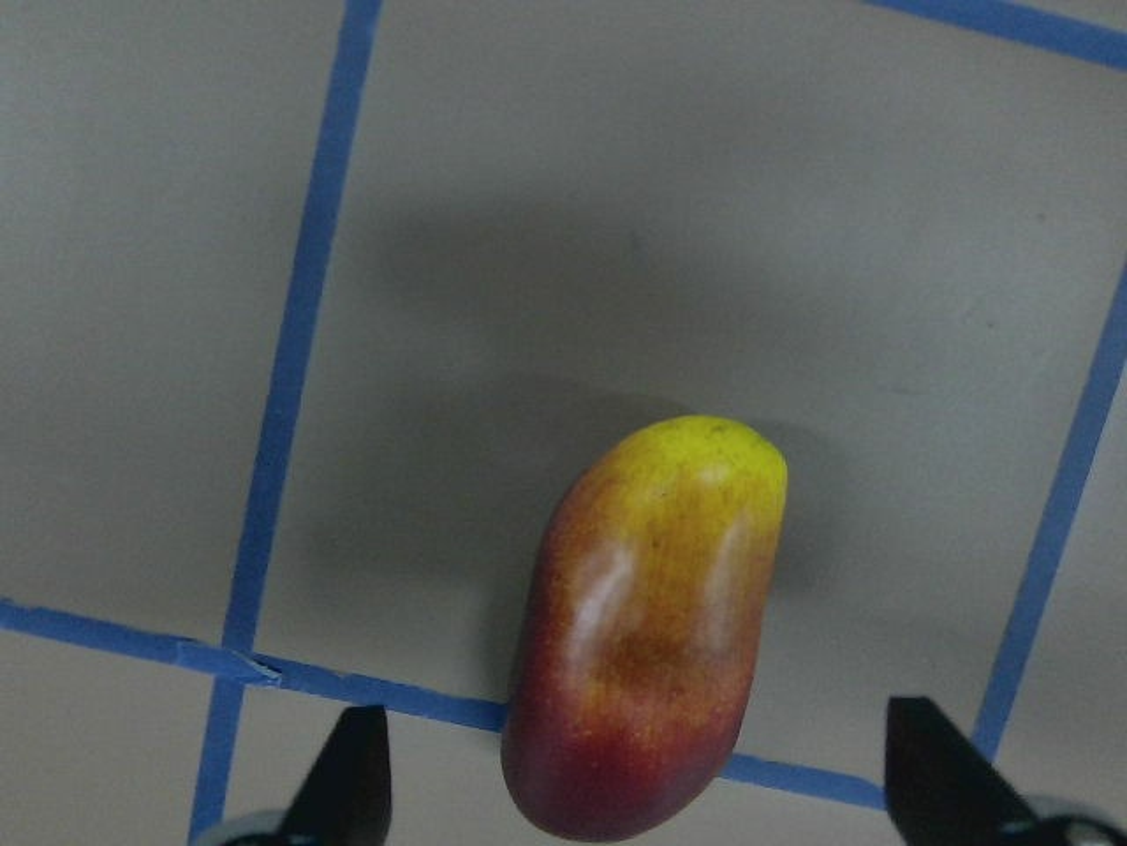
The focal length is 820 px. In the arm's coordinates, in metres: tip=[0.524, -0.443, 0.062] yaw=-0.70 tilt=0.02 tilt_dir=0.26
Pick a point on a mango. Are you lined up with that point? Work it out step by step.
Mango: at (655, 563)
Where the gripper would land: (623, 672)
Offset right in the picture ≈ 0.008 m
Offset up in the picture ≈ 0.025 m
Picture right, in the arm's axes = (cos(yaw), sin(yaw)) = (cos(-0.70), sin(-0.70)) = (0.765, -0.644)
Picture up, in the arm's axes = (-sin(yaw), cos(yaw)) = (0.644, 0.765)
Move = offset right · picture right + offset up · picture up = 0.008 · (0.765, -0.644) + 0.025 · (0.644, 0.765) = (0.022, 0.014) m
Goal = tip + move = (0.524, -0.443) + (0.022, 0.014) = (0.546, -0.429) m
Distance to move = √(0.022² + 0.014²) = 0.026 m
Lined up (within 0.02 m)? 0.026 ≥ 0.02, so no
